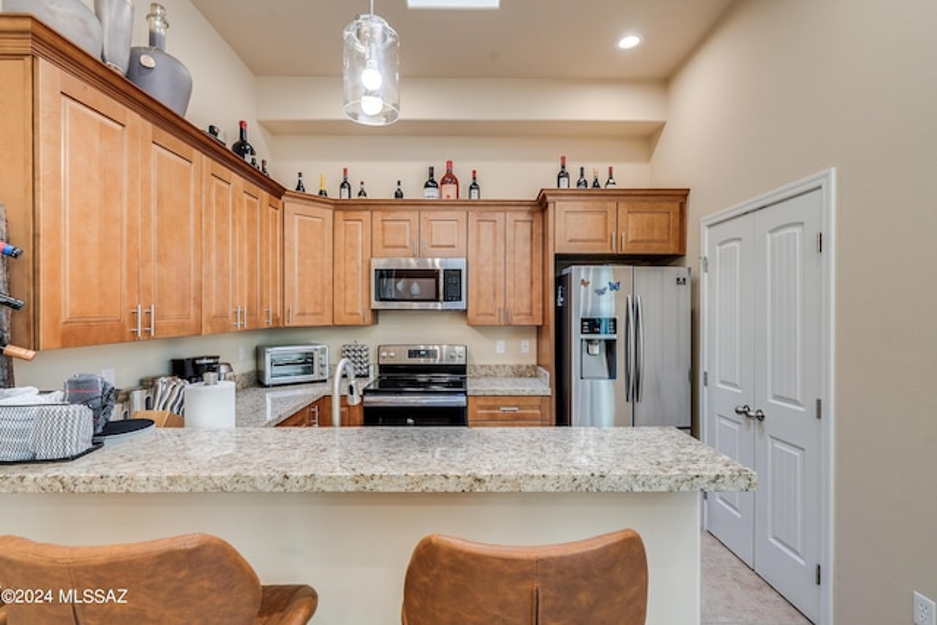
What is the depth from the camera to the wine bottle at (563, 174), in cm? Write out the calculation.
Edges: (563, 155), (563, 189)
Real span parallel to the image plane ≈ 28.0 cm
Span in pixels = 189 - 155 = 34 px
Focal length ≈ 430 px
Depth = focal length × real span / span in pixels = 430 × 28.0 / 34 = 354.1 cm
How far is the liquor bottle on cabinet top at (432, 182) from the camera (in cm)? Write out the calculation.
Edges: (431, 166), (431, 199)
Real span parallel to the image plane ≈ 27.7 cm
Span in pixels = 199 - 166 = 33 px
Depth = focal length × real span / span in pixels = 430 × 27.7 / 33 = 360.9 cm
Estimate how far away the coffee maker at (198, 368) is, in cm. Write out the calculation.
Edges: (170, 370), (219, 366)
Real span parallel to the image plane ≈ 27.5 cm
Span in pixels = √((219 - 170)² + (370 - 366)²) = 49 px
Depth = focal length × real span / span in pixels = 430 × 27.5 / 49 = 241.3 cm
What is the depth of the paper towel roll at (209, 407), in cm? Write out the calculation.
Edges: (183, 405), (236, 405)
Real span parallel to the image plane ≈ 18.2 cm
Span in pixels = 236 - 183 = 53 px
Depth = focal length × real span / span in pixels = 430 × 18.2 / 53 = 147.7 cm
